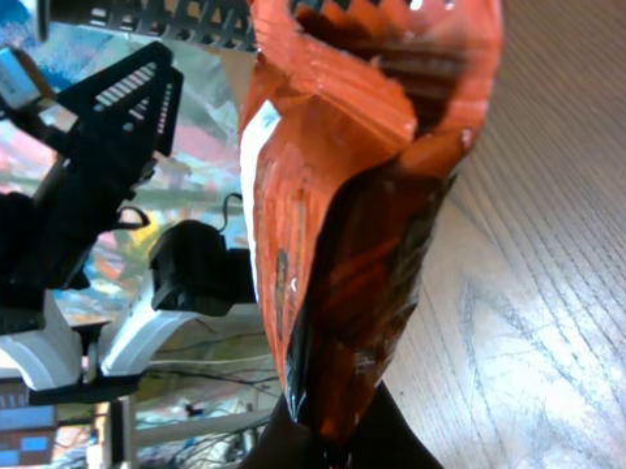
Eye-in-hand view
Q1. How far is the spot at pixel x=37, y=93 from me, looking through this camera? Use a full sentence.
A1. The estimated depth of the spot at pixel x=37, y=93 from the camera is 31.4cm.

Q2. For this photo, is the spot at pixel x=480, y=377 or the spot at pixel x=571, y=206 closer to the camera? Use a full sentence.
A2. In the comparison between the spot at pixel x=480, y=377 and the spot at pixel x=571, y=206, the closer to the camera is the spot at pixel x=571, y=206.

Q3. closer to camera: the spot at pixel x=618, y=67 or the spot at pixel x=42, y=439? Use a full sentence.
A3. Between the spot at pixel x=618, y=67 and the spot at pixel x=42, y=439, the one more in the foreground is the spot at pixel x=618, y=67.

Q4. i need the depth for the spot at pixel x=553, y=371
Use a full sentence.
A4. From the viewpoint of this photo, the spot at pixel x=553, y=371 is 24.6cm away.

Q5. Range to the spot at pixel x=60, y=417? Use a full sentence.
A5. The depth of the spot at pixel x=60, y=417 is 176.8cm.

